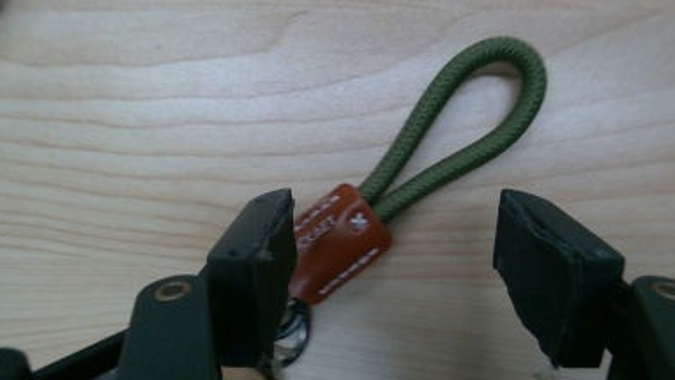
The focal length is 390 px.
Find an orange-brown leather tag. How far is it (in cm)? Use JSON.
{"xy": [343, 237], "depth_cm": 11.2}
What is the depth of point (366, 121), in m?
0.123
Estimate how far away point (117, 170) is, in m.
0.133
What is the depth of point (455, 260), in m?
0.121
